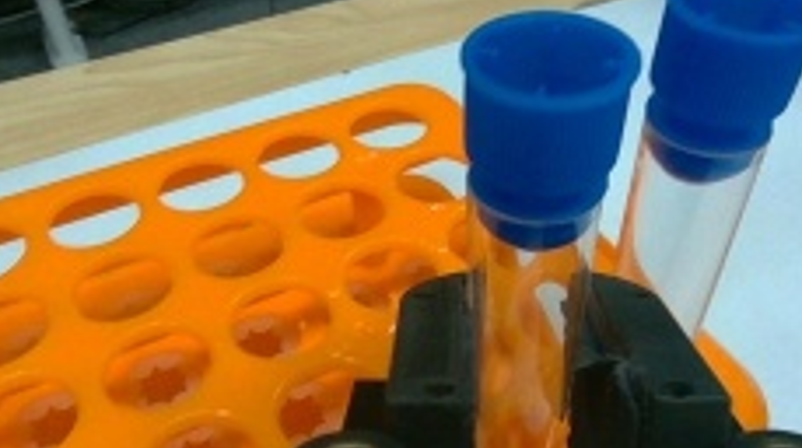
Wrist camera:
- Does the blue cap at pixel x=551, y=61 measure over 1 in across? (Y/N)
= N
- The orange rack at pixel x=26, y=383 won't move. To reach it, does the blue cap at pixel x=551, y=61 go up or down in the image?
= down
- Imagine sliding the test tube at pixel x=744, y=12 to where the orange rack at pixel x=26, y=383 is: how far left/right, up/down and forward/back does it go, by the camera's axes? [inches]
= 4.0 left, 1.7 down, 1.9 forward
- What depth direction, closer to the camera or farther from it, takes the orange rack at pixel x=26, y=383 to the blue cap at pixel x=551, y=61?
= closer
- To get to the blue cap at pixel x=551, y=61 in this view, which way must the test tube slide, left or right?
= left
